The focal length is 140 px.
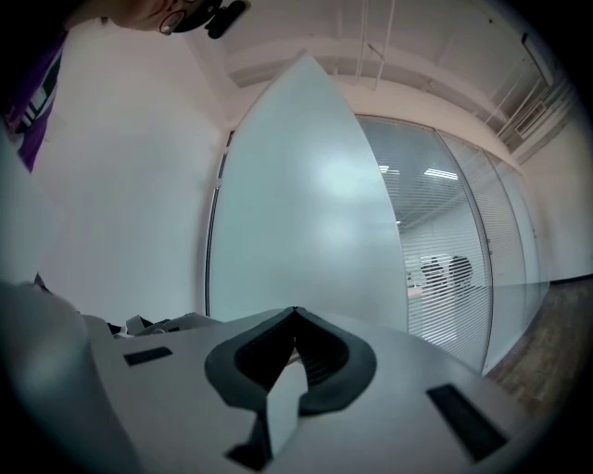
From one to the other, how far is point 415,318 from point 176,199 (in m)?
1.413

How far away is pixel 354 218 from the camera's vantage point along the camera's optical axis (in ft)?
2.242

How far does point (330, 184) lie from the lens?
2.421ft

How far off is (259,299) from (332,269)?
1.238ft

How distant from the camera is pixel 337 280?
0.621 meters

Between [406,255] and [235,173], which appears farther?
[235,173]

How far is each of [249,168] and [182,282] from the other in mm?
779

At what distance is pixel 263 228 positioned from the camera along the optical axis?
72.4 centimetres

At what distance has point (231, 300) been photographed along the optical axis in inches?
25.86

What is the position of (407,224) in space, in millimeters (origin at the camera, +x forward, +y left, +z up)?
(681, -640, 97)

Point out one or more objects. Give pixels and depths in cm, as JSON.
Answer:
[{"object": "door", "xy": [296, 185], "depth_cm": 75.8}]

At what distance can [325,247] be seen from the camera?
66.7 centimetres

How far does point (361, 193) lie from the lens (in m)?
0.707

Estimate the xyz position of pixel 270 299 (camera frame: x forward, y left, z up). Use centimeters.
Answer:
(63.9, 12.5, -28.0)

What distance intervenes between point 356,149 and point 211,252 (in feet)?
3.622

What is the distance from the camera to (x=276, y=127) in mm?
903
